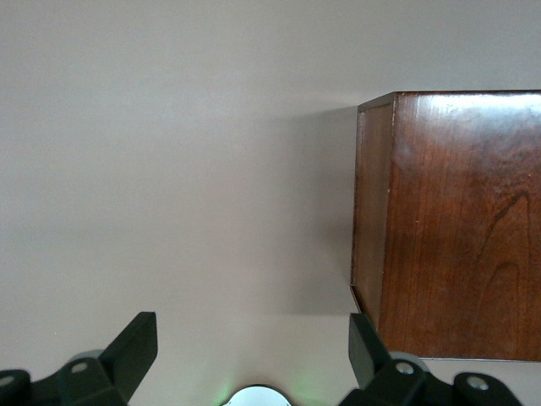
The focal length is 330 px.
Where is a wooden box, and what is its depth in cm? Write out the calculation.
Pixel: (445, 258)
Endpoints: (446, 92), (446, 357)
Size in pixels = 357 − 92 = 265 px
Real size ≈ 34.0 cm
Distance from the camera = focal length × real size / size in pixels = 330 × 34.0 / 265 = 42.3 cm
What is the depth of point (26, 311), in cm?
70.6
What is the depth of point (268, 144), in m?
0.60
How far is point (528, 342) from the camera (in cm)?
42.6
